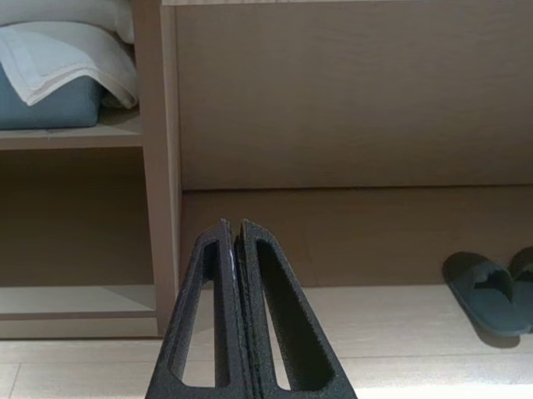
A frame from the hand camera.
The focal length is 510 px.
A gripper closing on the dark shoe at (480, 282) needs an opening of about 11.3 centimetres.
Relative to the camera, the dark shoe at (480, 282) sits at a depth of 102.1 centimetres.
